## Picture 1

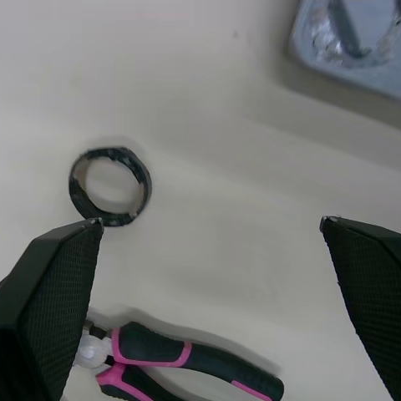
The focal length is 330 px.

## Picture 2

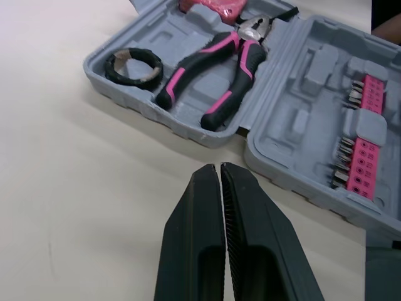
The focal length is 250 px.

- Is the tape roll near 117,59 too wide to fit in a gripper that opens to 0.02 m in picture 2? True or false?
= True
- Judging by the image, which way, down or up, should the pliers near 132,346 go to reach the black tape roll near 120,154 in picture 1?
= up
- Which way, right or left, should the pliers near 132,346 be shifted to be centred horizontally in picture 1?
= right
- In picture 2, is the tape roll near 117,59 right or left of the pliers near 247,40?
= left
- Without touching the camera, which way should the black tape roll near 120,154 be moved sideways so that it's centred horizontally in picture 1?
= right
